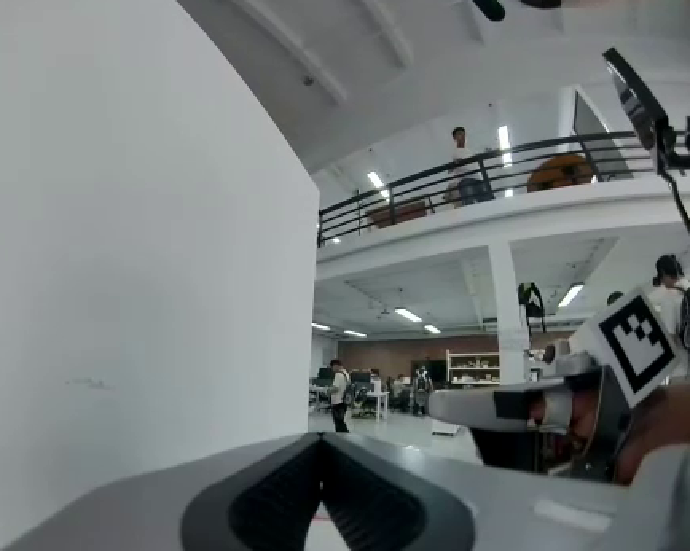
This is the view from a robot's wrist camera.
Looking at the surface at (x=195, y=223) and the surface at (x=360, y=304), what sits nearer the lens is the surface at (x=195, y=223).
Along the camera's viewing axis, the surface at (x=297, y=319) is 0.99 m out.
The image puts the surface at (x=475, y=274) at a depth of 3.87 m.
The range from the camera to the surface at (x=359, y=185) is 6.95 m.
From where the picture was taken, the surface at (x=311, y=269) is about 1.15 m away.
The distance of the surface at (x=311, y=269) from the surface at (x=469, y=376) is about 6.09 m.
In this image, the depth of the surface at (x=469, y=376) is roughly 5.52 m.
